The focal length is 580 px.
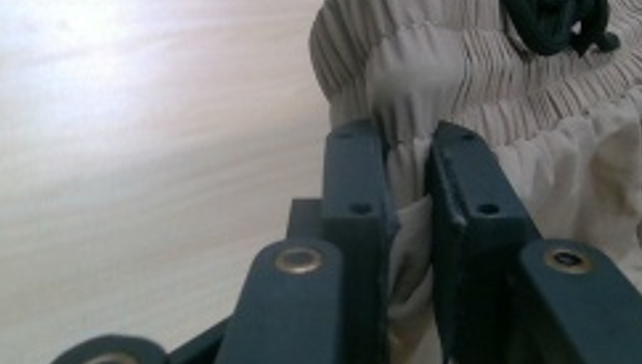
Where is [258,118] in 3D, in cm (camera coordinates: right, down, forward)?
(-4.1, -4.3, 38.3)

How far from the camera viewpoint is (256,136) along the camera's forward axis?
369 millimetres

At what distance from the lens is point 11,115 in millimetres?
312

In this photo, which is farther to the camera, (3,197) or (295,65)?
(295,65)

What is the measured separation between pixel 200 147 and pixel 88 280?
110mm

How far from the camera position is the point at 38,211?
0.276 metres

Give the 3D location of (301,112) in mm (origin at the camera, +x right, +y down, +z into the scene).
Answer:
(-14, -49, 405)

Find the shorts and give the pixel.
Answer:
(630,120)

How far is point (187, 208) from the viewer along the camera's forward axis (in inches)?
12.13

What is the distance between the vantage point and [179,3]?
17.95 inches

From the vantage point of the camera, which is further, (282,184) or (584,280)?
(282,184)

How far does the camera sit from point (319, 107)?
41.6 cm

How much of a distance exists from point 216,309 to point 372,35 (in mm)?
183

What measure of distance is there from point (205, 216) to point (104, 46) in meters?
0.156

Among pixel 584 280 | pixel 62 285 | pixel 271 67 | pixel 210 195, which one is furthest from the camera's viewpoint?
pixel 271 67

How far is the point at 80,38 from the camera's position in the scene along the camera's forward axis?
0.380 meters

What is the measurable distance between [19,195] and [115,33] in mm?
160

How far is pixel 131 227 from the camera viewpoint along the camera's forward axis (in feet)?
0.941
